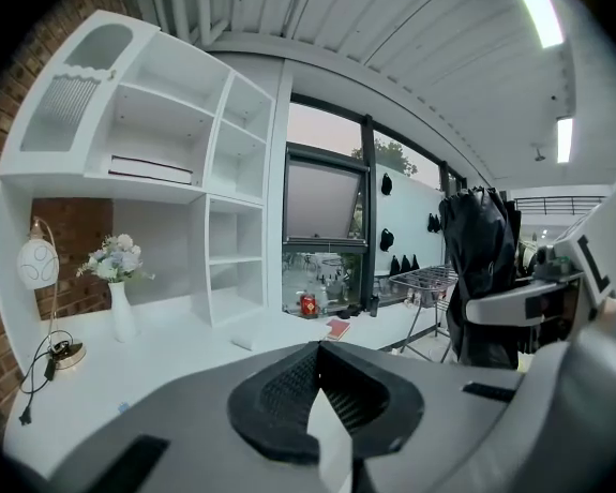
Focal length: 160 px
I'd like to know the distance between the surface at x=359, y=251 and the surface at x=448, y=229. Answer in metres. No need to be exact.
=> 1.4
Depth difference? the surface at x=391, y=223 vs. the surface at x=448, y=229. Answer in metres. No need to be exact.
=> 1.6
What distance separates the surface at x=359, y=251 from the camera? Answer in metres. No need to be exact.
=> 1.5
